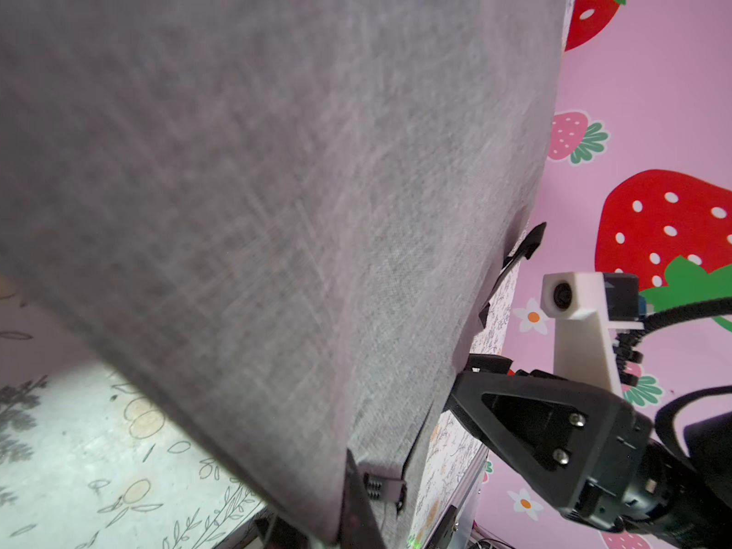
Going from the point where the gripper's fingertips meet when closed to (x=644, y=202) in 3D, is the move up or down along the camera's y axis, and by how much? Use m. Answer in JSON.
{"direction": "up", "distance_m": 0.150}

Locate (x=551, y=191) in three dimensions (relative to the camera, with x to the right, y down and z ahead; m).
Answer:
(0.304, -0.128, 0.560)

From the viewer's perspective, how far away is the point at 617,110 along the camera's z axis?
505 millimetres

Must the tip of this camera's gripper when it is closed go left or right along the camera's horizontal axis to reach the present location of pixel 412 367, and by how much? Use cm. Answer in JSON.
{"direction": "right", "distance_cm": 3.3}

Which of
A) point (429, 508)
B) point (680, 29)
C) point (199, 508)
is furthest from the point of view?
point (680, 29)

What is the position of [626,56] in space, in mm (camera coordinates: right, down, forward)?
(361, -287, 492)

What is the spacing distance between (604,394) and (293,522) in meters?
0.189

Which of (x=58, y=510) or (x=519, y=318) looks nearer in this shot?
(x=58, y=510)

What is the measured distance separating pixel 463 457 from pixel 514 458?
1.214 ft

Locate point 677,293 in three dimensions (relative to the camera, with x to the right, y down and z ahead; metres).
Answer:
(0.435, 0.026, 0.493)

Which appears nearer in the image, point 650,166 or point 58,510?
point 58,510

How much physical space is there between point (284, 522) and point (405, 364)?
0.081m

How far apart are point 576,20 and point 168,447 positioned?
696mm

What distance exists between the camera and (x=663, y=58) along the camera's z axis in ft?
1.554

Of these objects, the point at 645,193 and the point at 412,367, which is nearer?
the point at 412,367

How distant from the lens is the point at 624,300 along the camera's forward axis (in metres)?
0.200

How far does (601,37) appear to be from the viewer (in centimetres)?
50.2

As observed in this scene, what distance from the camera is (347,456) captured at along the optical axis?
0.087 m

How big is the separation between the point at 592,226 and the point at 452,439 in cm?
38.4

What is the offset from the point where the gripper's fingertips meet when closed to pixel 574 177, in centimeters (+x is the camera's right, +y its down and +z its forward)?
(34.0, -19.8, 44.8)

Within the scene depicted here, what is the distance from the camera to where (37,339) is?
7.0 centimetres

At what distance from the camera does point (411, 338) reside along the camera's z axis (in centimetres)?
12.9

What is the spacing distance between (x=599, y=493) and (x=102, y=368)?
0.751ft

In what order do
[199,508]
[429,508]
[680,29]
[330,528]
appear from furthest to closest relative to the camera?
[680,29] → [429,508] → [199,508] → [330,528]

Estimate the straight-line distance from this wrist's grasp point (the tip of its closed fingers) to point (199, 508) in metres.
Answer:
0.075

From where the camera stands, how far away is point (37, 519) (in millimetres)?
75

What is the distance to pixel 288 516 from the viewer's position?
63 mm
